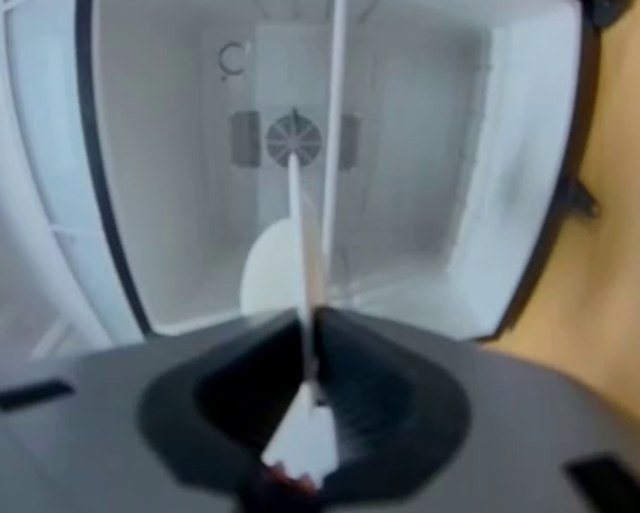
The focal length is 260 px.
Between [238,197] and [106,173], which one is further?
[238,197]

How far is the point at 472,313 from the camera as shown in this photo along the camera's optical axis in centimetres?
33.1

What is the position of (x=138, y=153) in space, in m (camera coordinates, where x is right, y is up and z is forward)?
(-0.173, 0.088, 0.204)

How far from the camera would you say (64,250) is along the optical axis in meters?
1.11

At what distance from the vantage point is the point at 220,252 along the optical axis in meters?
0.41

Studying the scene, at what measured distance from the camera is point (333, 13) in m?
0.22

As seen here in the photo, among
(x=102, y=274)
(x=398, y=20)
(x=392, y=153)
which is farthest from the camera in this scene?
(x=102, y=274)

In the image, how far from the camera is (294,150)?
14.06 inches

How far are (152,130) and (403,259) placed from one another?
0.39m

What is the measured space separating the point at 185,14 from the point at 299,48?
0.503ft

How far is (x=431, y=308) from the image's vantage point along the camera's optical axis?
0.34 meters

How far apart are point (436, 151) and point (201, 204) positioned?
1.210ft

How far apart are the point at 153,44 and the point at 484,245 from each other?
0.44m

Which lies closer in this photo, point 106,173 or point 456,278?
point 106,173

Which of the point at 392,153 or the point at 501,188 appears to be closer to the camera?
the point at 501,188

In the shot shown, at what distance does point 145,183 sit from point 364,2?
288 millimetres

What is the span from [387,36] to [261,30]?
0.573 ft

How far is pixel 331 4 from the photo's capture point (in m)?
0.19

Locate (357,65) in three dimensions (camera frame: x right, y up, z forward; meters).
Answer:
(0.055, 0.253, 0.294)

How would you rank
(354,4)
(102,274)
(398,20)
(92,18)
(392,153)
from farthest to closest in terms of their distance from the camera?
(102,274) → (392,153) → (398,20) → (354,4) → (92,18)

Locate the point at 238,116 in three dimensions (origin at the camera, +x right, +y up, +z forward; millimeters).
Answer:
(-119, 196, 331)

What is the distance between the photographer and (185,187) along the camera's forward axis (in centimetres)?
30.9

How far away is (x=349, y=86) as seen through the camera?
12.25 inches
